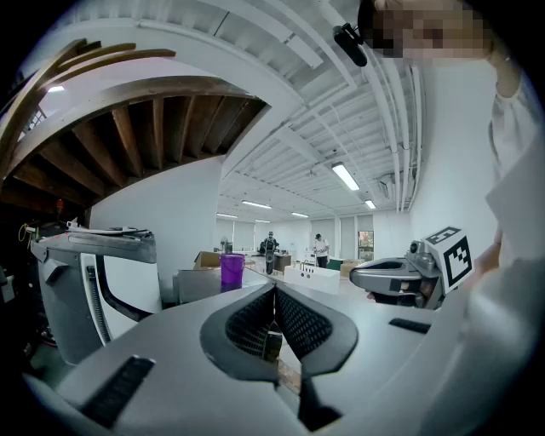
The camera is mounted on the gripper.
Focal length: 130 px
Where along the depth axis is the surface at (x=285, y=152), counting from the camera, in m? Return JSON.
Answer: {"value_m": 2.12}
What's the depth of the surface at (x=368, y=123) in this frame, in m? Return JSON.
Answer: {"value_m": 1.25}
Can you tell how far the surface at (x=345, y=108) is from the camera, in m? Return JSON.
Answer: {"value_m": 1.13}
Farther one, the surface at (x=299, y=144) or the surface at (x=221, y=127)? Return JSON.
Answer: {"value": "surface at (x=299, y=144)"}
